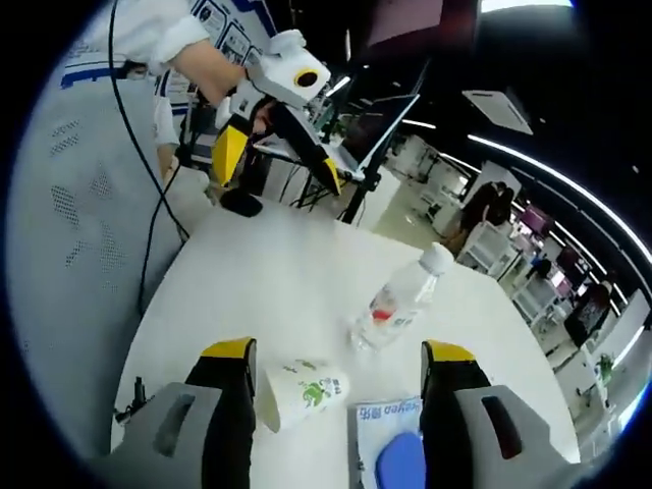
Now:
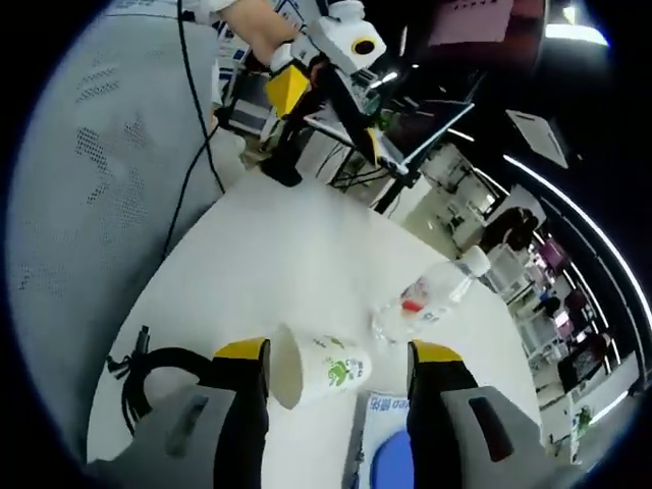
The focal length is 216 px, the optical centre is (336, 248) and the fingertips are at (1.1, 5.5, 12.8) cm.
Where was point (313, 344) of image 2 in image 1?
[283, 371]
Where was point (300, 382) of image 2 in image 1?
[276, 409]
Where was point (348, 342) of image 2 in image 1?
[320, 363]
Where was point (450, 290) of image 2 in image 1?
[416, 292]
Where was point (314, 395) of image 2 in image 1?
[293, 418]
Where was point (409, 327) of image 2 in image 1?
[382, 335]
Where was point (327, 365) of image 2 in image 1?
[301, 388]
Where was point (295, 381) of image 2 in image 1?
[273, 408]
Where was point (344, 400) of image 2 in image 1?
[331, 416]
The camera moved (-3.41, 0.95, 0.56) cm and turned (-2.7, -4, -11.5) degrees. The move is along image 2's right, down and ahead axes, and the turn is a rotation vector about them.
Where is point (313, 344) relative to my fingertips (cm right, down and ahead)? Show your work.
Match in image 1: (283, 371)
Lens distortion: too large to triangulate
Estimated depth ≈ 15.7 cm
Right of the camera ≈ -1.8 cm
Down from the camera ≈ 7.6 cm
Offset = (right, down, depth) - fingertips = (-1.8, 7.6, 15.7) - (1.1, 5.5, 12.8) = (-2.9, 2.1, 2.9) cm
Between the fingers? no
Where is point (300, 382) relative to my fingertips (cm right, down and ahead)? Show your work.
Match in image 1: (276, 409)
Lens distortion: too large to triangulate
Estimated depth ≈ 13.3 cm
Right of the camera ≈ -2.6 cm
Down from the camera ≈ 9.7 cm
Offset = (right, down, depth) - fingertips = (-2.6, 9.7, 13.3) - (1.1, 5.5, 12.8) = (-3.7, 4.2, 0.5) cm
Between the fingers? no
